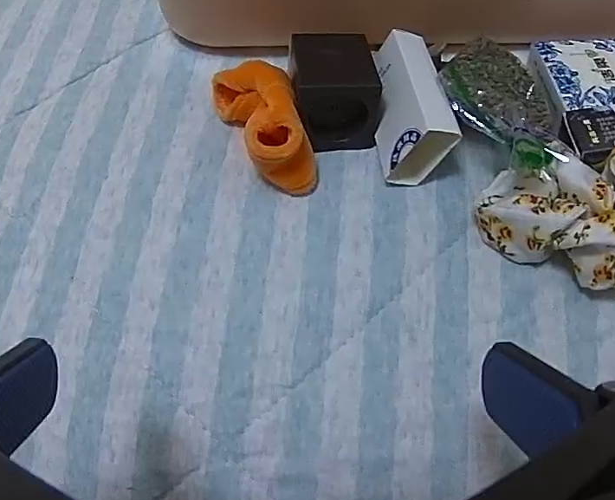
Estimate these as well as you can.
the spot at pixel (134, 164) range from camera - 26.1 cm.
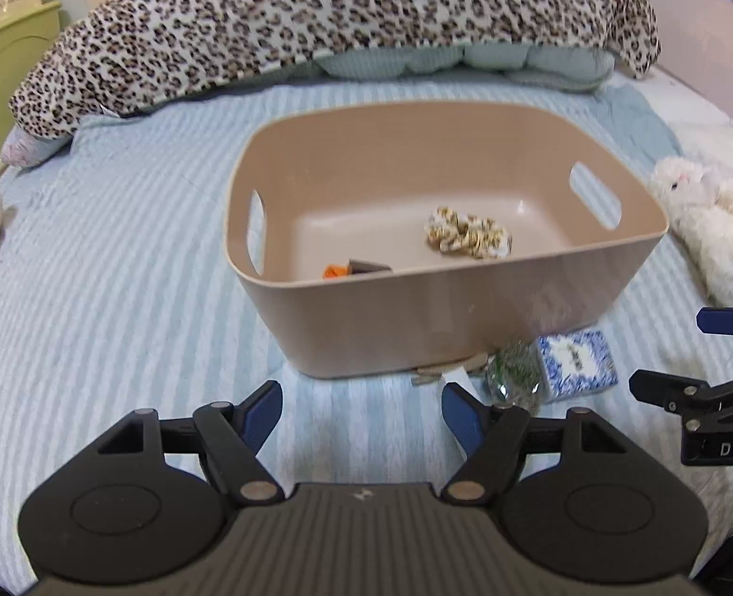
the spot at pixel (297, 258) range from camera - 31.7 cm.
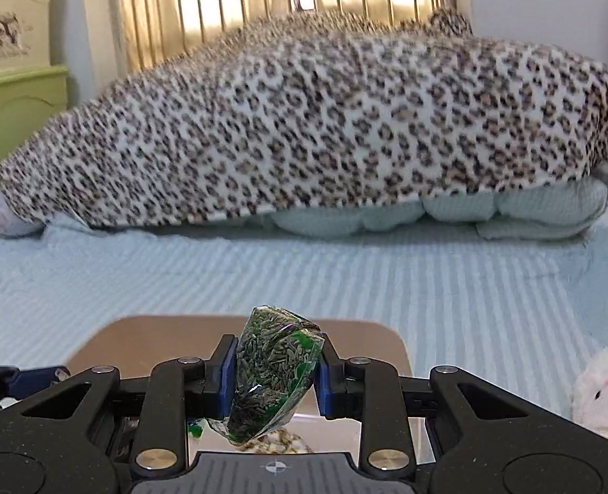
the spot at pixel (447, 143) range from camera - 60.3 cm.
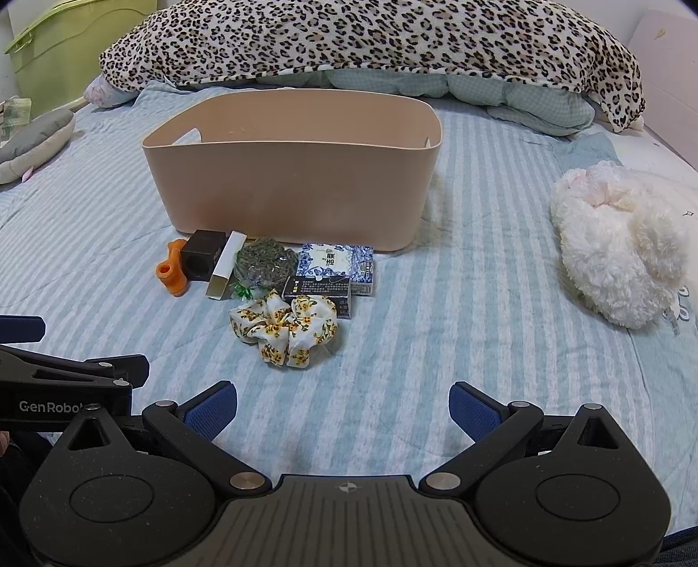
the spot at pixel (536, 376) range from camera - 23.6 cm.
